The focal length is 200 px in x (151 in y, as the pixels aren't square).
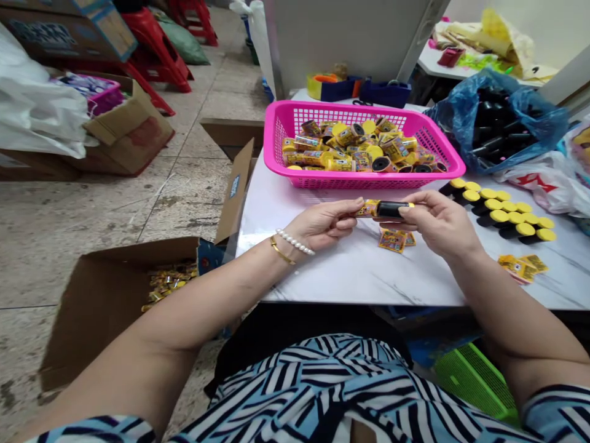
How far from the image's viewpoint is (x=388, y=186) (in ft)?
1.181

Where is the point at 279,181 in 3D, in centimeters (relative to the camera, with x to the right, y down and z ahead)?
(-2.7, -10.7, 40.8)

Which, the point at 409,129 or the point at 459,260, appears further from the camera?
the point at 409,129

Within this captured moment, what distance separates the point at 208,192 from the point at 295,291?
1.165 meters

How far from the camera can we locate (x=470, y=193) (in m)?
0.330

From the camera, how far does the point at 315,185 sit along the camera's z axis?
36.5 cm

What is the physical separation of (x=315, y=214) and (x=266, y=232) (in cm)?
11.9

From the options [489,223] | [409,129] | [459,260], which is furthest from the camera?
[409,129]

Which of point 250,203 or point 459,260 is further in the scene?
point 250,203

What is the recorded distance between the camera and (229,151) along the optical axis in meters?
1.059

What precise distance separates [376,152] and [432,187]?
208 millimetres

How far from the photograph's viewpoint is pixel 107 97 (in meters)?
1.117

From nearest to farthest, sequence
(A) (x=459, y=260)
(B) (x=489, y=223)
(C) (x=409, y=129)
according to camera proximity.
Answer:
(A) (x=459, y=260) → (B) (x=489, y=223) → (C) (x=409, y=129)

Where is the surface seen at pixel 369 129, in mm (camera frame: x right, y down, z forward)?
(157, -257, 392)

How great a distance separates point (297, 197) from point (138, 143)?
130.3 cm

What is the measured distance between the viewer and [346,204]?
0.852 feet

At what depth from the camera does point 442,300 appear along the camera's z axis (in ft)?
0.906

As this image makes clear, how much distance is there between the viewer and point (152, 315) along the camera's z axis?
0.257 m

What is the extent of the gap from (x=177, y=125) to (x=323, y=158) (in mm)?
1744

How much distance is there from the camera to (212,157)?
145.3 cm

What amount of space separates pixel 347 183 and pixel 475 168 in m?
0.302

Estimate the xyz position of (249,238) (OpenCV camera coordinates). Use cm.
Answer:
(-6.9, 3.6, 34.4)
